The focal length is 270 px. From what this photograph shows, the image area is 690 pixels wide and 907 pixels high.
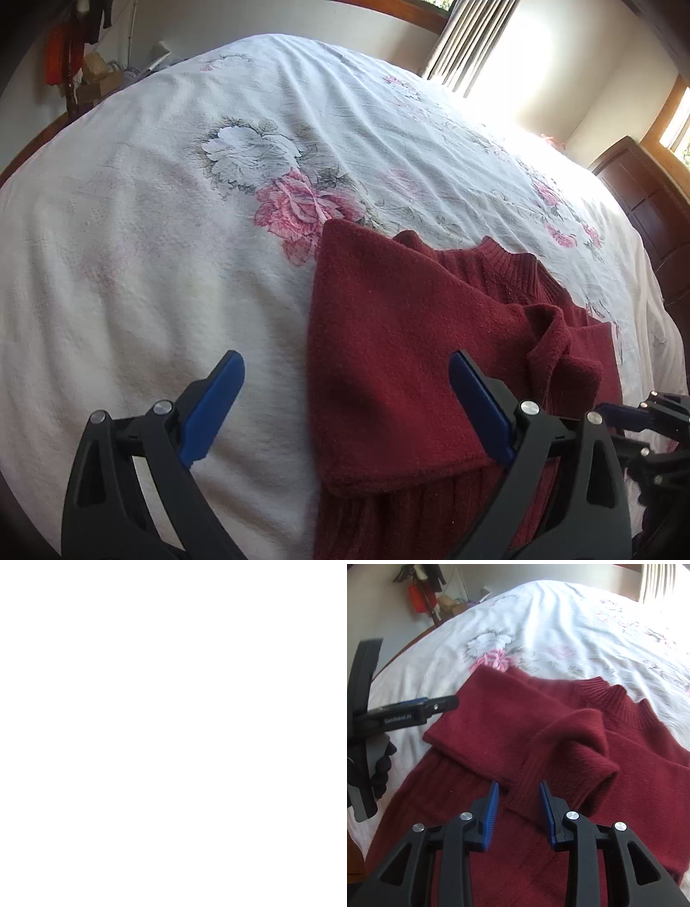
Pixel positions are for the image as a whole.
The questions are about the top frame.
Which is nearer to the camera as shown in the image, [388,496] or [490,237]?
[388,496]

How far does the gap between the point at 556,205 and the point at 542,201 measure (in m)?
0.085

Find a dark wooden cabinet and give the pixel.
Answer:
[647, 202]

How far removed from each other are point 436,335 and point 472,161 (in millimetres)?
509

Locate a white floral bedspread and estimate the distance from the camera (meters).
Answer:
[172,214], 0.178 meters

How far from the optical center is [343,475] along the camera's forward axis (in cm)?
9.8

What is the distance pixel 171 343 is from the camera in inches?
5.07

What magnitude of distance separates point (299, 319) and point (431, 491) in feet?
0.458

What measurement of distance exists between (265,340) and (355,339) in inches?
2.17

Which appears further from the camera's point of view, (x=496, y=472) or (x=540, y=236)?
(x=540, y=236)

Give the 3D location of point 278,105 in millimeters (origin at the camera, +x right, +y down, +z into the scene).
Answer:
(-123, -317, 383)

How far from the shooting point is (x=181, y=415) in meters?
0.065

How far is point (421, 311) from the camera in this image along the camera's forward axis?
0.175 m

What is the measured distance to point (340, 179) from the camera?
281 millimetres

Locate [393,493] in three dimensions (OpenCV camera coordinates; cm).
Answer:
(2.6, 11.8, 11.2)

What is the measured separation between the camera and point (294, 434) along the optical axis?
12.7cm

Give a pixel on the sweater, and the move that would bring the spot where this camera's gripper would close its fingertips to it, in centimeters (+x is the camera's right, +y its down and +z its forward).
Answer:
(410, 345), offset (4.0, 0.4, 3.0)

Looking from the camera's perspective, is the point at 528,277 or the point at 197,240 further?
the point at 528,277

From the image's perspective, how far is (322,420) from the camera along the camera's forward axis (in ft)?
0.395

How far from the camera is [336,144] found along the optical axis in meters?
0.362
